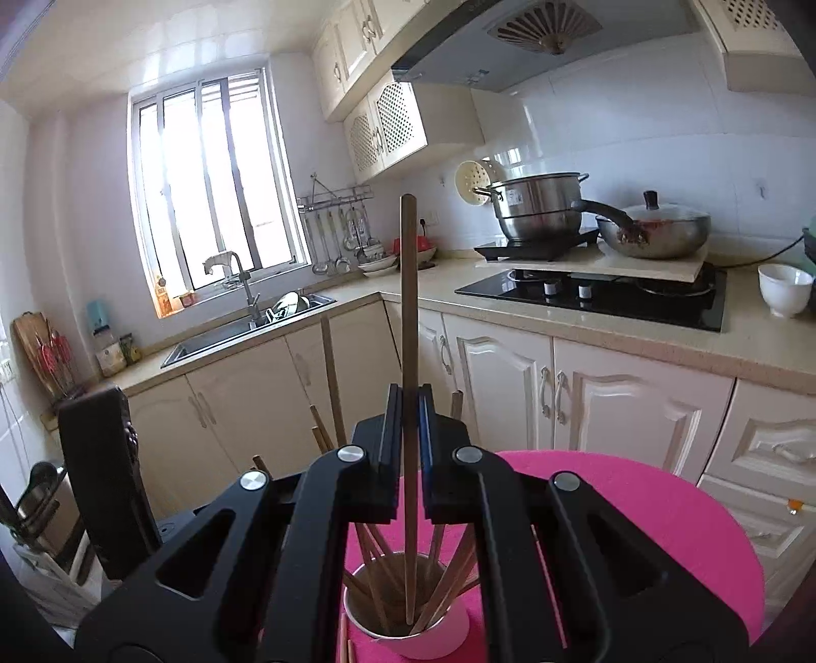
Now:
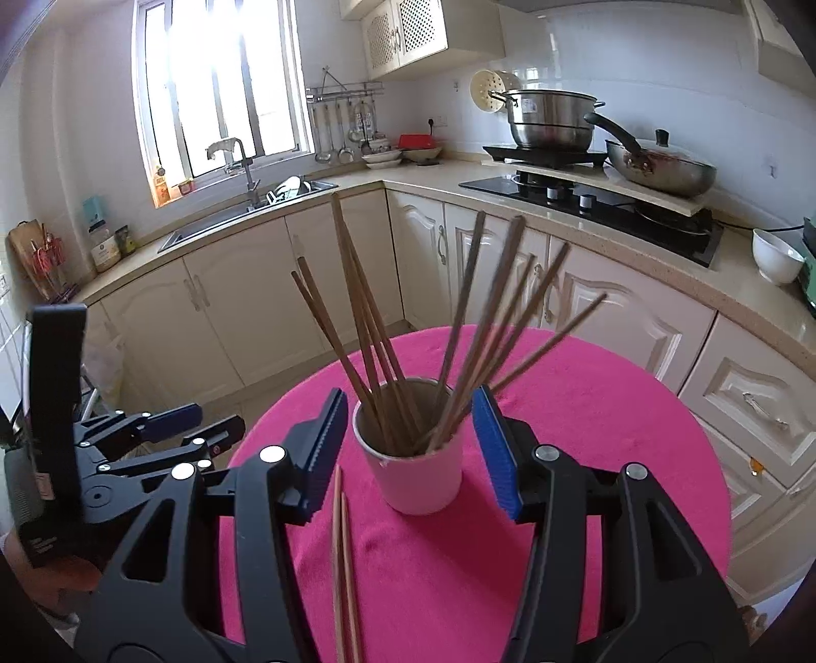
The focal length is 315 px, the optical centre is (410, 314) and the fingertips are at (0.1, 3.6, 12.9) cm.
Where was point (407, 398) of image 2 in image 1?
[398, 572]
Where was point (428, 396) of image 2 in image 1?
[422, 567]
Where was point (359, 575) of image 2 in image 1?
out of view
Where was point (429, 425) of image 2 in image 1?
[422, 600]
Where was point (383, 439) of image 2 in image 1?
[377, 609]
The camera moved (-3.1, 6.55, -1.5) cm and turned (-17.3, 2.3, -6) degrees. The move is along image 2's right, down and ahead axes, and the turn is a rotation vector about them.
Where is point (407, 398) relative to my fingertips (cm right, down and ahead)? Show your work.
Same point in image 1: (398, 572)
Lens distortion: too large to triangulate
Depth ≈ 24.2 cm
Right of the camera ≈ -0.3 cm
Down from the camera ≈ 6.7 cm
From the fingertips = (right, down, depth) - fingertips = (-0.3, 6.7, 24.2) - (0.1, 3.6, 12.9) = (-0.4, 3.1, 11.3) cm
If I closed now, would that point be between the fingertips? no
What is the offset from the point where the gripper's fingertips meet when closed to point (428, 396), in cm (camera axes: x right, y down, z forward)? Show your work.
Same point in image 1: (422, 567)
Lens distortion: too large to triangulate
Depth ≈ 24.3 cm
Right of the camera ≈ 1.4 cm
Down from the camera ≈ 6.5 cm
From the fingertips = (right, down, depth) - fingertips = (1.4, 6.5, 24.3) - (0.1, 3.6, 12.9) = (1.3, 2.9, 11.4) cm
If I closed now, would that point be between the fingertips? no
